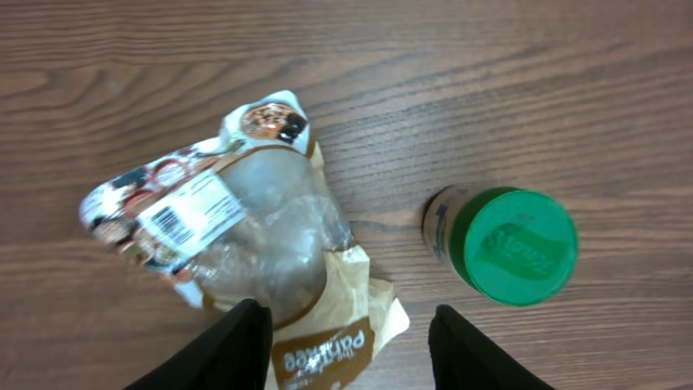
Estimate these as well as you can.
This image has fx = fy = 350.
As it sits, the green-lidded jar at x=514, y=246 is 0.085 m tall.
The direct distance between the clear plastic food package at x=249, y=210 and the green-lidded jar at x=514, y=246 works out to 0.159 m.
